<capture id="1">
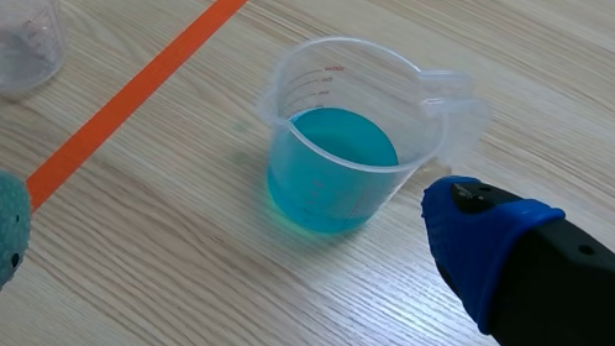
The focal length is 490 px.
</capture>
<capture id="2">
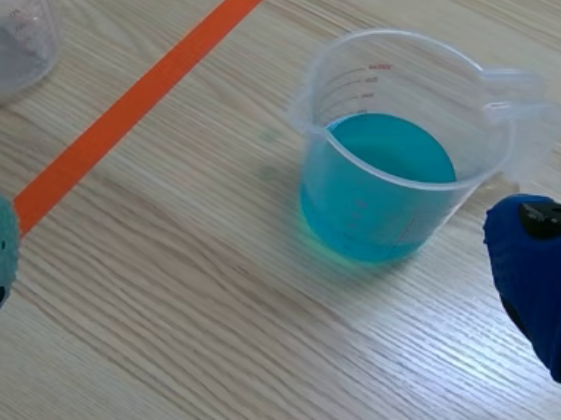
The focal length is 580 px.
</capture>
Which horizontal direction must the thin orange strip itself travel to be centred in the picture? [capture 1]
Right
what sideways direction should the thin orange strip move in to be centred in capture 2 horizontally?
Right
